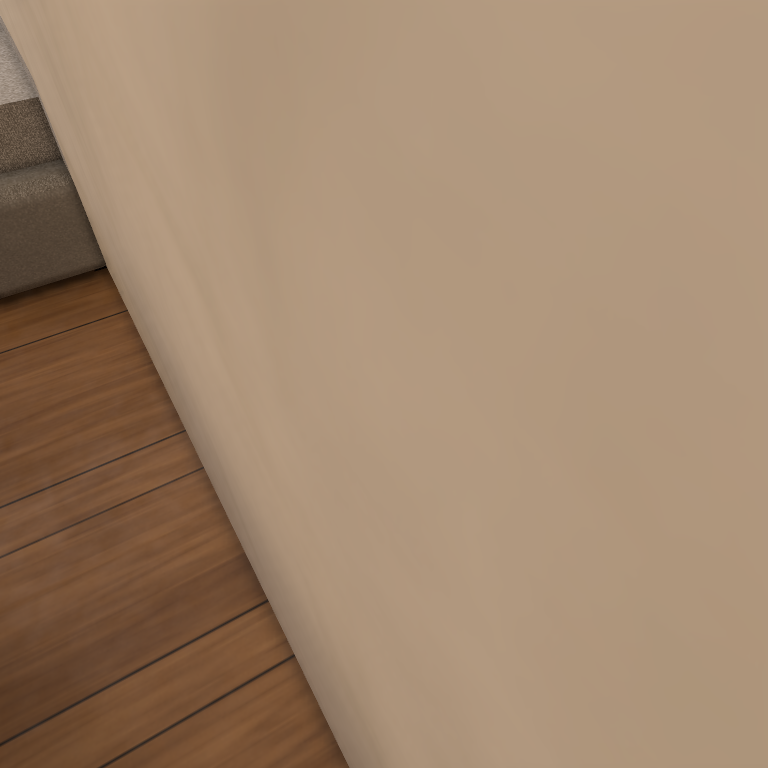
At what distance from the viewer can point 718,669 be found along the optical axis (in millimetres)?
127

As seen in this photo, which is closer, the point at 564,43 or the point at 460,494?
the point at 564,43

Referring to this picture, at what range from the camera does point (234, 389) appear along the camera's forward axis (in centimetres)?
57.6

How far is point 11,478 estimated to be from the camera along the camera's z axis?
1.53 m

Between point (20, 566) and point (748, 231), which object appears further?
point (20, 566)

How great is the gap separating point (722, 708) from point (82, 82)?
2.607 feet

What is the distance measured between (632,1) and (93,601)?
4.943ft

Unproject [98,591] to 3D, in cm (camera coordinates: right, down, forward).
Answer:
(-61.6, 44.8, 135.6)

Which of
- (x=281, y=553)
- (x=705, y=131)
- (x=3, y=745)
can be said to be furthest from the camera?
(x=3, y=745)

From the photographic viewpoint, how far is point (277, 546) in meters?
0.77

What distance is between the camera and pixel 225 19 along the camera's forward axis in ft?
0.76

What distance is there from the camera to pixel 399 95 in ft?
0.49

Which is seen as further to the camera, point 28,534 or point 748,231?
point 28,534

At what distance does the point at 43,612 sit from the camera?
1.32m

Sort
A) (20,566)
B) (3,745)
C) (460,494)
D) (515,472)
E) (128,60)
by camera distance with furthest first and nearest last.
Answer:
(20,566)
(3,745)
(128,60)
(460,494)
(515,472)

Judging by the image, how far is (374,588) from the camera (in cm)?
38.1

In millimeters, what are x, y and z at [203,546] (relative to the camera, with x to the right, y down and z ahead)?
(-410, 370, 1429)

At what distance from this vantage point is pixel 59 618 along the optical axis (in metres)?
1.32

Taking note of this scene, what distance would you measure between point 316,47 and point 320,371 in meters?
0.15

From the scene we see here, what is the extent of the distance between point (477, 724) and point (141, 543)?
1.29m

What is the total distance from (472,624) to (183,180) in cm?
32.6

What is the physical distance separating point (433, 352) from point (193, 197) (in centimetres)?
28.1

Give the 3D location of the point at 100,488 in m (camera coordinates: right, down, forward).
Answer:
(-0.685, 0.253, 1.519)
